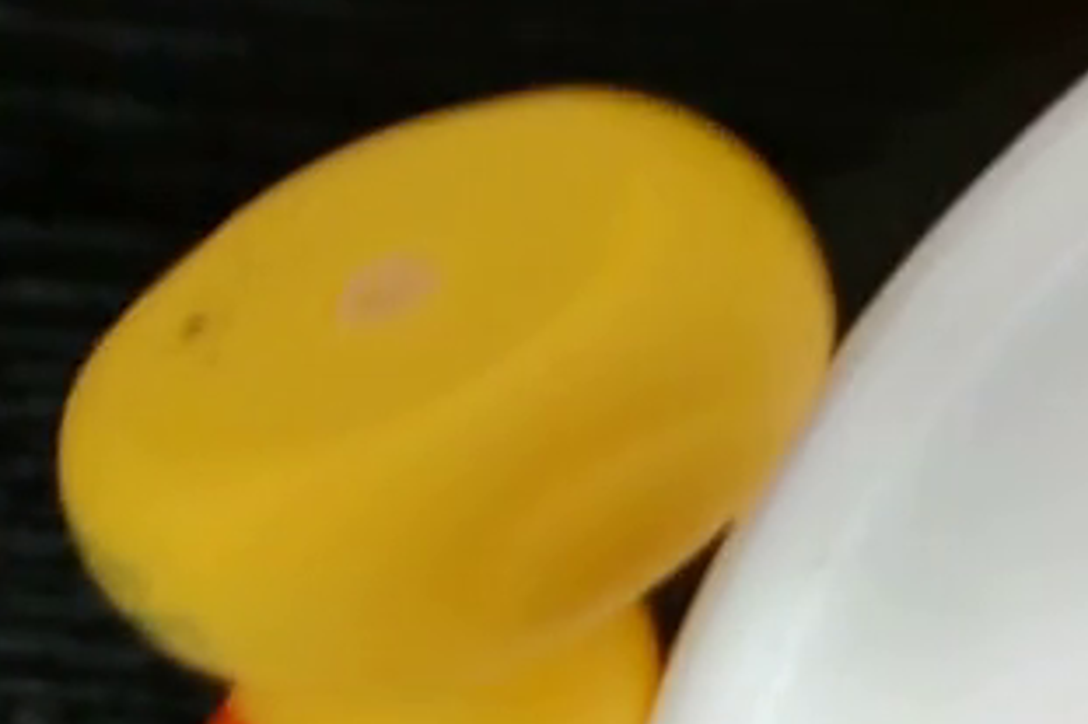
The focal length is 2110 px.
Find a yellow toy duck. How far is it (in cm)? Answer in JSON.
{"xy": [397, 452], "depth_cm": 14.0}
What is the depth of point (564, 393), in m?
0.140
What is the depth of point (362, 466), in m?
0.140
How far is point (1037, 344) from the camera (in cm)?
16.9
